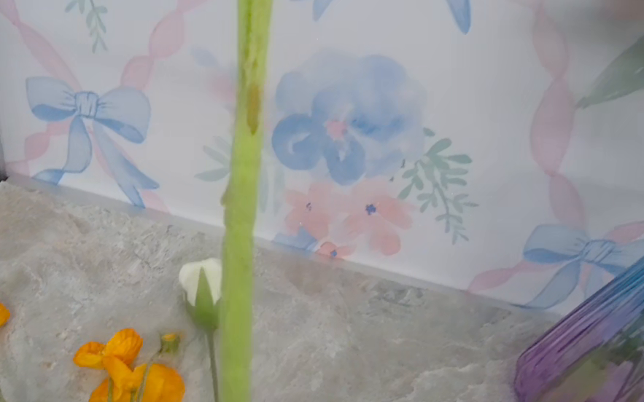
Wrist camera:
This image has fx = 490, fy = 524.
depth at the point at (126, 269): 47cm
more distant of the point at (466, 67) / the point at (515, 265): The point at (515, 265)
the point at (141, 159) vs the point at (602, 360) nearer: The point at (602, 360)
